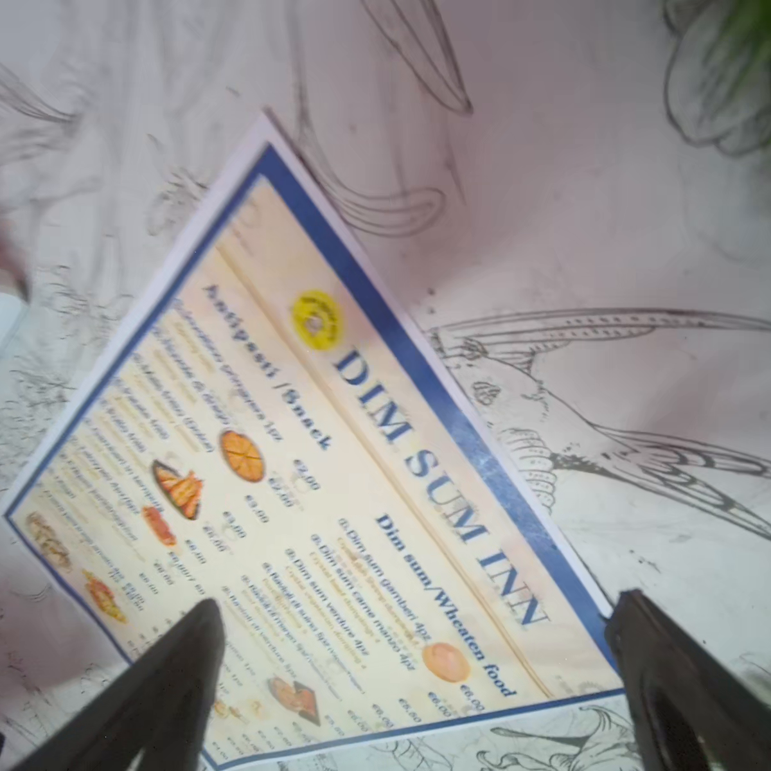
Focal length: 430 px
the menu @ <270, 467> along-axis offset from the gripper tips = 3 inches
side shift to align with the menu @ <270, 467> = left: 2 inches
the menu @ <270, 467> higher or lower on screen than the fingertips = higher
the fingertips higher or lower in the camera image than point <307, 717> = higher
